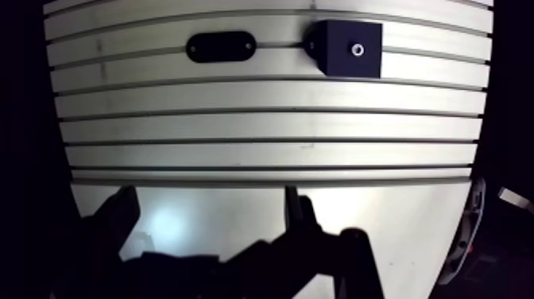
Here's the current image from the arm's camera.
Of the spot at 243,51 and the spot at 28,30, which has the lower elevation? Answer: The spot at 243,51
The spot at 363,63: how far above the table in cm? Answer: 7.2 centimetres
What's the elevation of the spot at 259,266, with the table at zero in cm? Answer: 38.7 centimetres
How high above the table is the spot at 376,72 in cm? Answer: 7.1 centimetres
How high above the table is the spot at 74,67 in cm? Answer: 0.0 centimetres
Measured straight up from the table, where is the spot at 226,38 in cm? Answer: 1.7 centimetres
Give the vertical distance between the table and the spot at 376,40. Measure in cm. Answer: 7.2 centimetres
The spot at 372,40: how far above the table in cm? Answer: 7.2 centimetres
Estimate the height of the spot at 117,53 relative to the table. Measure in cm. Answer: 0.0 centimetres
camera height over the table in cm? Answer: 46.1 centimetres
